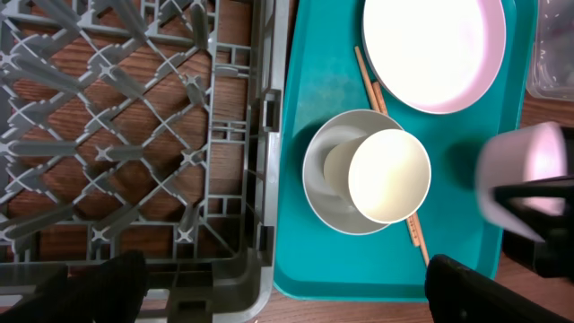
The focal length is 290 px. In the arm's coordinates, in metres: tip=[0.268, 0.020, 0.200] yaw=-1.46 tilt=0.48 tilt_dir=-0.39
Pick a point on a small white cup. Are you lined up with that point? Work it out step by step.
Small white cup: at (388, 175)
Where the gripper would land: (237, 189)
Error right in the image ≈ 0.118 m
Error up in the image ≈ 0.019 m
Image right, in the arm's axes = (cos(yaw), sin(yaw)) = (cos(-1.46), sin(-1.46)) = (0.111, -0.994)
Image up, in the arm's axes = (-sin(yaw), cos(yaw)) = (0.994, 0.111)
Move = error right × image right + error up × image up = 0.118 × (0.111, -0.994) + 0.019 × (0.994, 0.111) = (0.032, -0.115) m
Goal = tip + move = (0.268, 0.020) + (0.032, -0.115) = (0.300, -0.095) m
Distance to move = √(0.032² + (-0.115)²) = 0.119 m
Lined up (within 0.02 m)? 0.119 ≥ 0.02, so no
